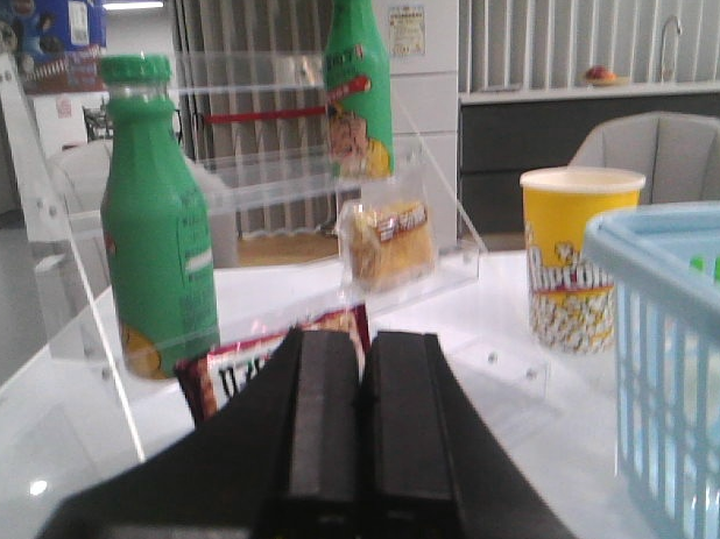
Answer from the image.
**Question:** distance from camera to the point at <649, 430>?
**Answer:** 36.5 cm

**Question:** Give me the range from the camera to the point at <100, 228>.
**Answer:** 39.7 cm

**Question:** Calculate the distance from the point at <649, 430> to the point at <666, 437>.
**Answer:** 2.1 cm

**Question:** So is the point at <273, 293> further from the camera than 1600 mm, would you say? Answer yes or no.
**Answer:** No

